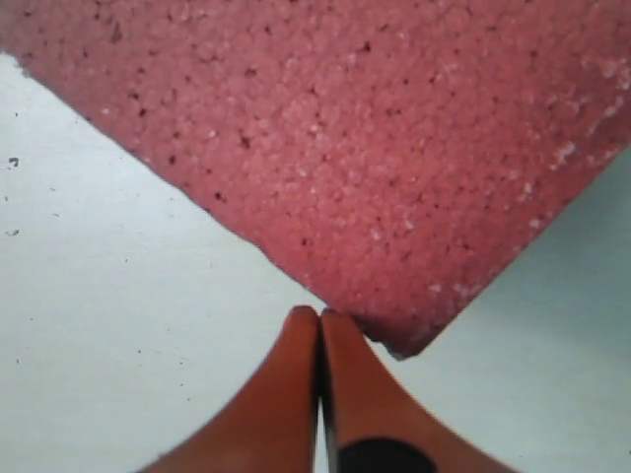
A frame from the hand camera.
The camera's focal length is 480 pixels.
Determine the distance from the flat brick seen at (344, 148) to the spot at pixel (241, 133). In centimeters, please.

I get 2.5 cm.

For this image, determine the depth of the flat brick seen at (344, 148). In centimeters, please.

Depth: 11.1 cm.

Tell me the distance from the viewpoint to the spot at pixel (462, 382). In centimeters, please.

Approximately 22.4 cm.

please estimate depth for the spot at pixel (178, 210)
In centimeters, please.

It's about 21.1 cm away.

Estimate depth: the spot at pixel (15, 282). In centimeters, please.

The spot at pixel (15, 282) sits about 22.2 cm away.

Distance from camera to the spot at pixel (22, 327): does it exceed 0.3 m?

no

